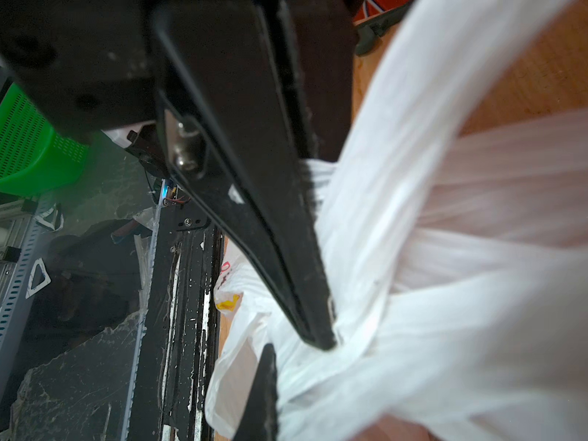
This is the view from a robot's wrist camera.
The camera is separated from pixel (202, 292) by 38.8 centimetres.
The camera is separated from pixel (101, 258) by 45.9 centimetres.
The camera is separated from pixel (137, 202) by 48.3 centimetres.
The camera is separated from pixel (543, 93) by 35.8 centimetres.
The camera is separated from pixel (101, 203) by 51.0 centimetres.
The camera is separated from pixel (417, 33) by 4.5 centimetres.
